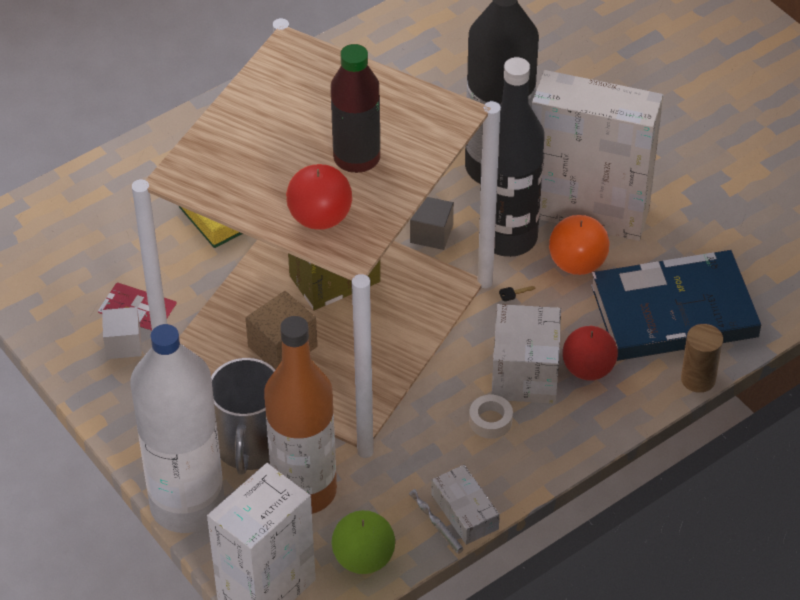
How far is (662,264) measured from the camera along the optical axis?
281.3 cm

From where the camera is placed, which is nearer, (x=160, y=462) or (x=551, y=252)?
(x=160, y=462)

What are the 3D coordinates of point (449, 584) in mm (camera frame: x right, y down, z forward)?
(78, 451, 3539)

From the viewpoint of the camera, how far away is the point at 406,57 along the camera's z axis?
3089 mm

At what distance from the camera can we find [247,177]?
8.259 ft

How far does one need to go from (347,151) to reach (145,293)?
44.3 centimetres

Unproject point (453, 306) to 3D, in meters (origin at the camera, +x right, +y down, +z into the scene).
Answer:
(0.067, 0.008, 2.795)

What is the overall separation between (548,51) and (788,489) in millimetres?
1076

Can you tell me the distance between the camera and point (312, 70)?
2.627 metres

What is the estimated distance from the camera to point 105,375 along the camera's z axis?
273.4cm

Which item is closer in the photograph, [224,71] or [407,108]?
[407,108]

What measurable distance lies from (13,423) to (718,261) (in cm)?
142.6

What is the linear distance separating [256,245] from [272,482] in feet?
1.689

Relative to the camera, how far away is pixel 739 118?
301.1 cm

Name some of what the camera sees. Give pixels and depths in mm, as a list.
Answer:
- cylinder [701,358]: 2663 mm
- bottle [355,112]: 2447 mm

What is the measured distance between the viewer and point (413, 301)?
110.26 inches

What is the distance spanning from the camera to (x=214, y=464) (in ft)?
8.282

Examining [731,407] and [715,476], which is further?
[731,407]
